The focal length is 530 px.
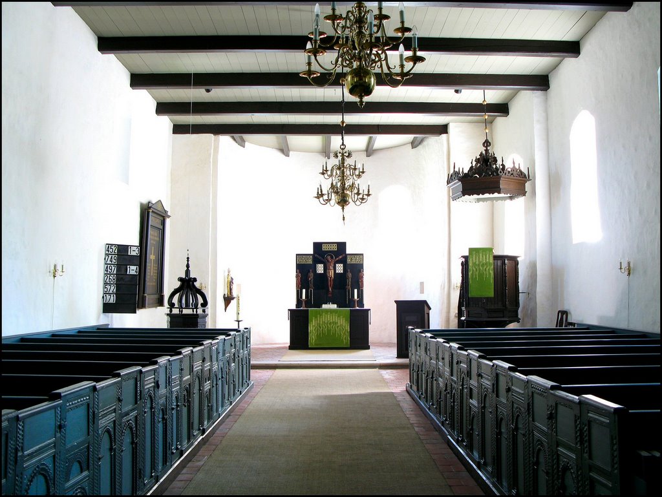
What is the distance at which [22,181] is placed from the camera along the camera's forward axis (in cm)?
550

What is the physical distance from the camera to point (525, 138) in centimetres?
936

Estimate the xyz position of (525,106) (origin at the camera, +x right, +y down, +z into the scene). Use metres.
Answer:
(3.41, -2.49, 9.30)

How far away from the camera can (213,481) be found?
12.7 feet

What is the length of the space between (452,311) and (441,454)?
22.3 feet

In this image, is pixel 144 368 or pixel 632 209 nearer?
pixel 144 368

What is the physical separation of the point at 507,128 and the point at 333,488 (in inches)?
333

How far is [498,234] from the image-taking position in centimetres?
1076

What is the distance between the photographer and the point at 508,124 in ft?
33.7

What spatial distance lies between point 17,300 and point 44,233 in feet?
3.01

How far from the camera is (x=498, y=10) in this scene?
6.70m

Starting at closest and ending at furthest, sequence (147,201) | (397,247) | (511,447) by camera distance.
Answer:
(511,447)
(147,201)
(397,247)

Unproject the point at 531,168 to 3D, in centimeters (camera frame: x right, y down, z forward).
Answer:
(341, -137, 905)

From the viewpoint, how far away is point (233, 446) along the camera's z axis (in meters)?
4.72

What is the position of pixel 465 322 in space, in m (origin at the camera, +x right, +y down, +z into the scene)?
(2.24, 1.22, 8.82)

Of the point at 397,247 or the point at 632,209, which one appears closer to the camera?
the point at 632,209

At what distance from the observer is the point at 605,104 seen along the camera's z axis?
268 inches

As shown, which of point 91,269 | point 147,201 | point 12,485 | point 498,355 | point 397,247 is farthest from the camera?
point 397,247

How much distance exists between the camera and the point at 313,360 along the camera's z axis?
9586 mm

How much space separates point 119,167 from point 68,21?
2342mm

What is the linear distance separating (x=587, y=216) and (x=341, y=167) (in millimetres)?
3870

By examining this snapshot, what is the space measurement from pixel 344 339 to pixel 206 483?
24.5ft

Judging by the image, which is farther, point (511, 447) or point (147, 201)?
point (147, 201)
